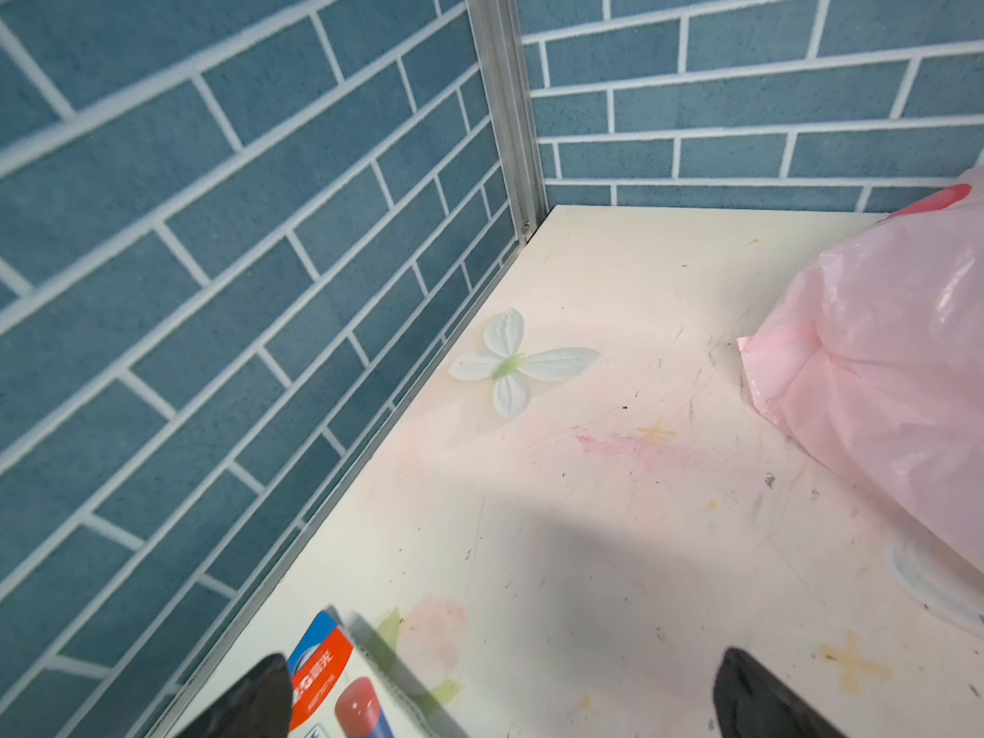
What distance separates the red-and-blue printed carton at (328,692) from the camera? Tell me briefly.
Answer:
Approximately 21.6 cm.
From the hand camera, give the red-and-blue printed carton at (328,692)'s vertical offset from the gripper centerline. Tell me briefly.
Answer:
Looks like 12.6 cm down.
teleop check: sideways distance from claw to the red-and-blue printed carton at (328,692)? Tell me briefly.
Answer:
8.7 cm left to line up with the red-and-blue printed carton at (328,692).
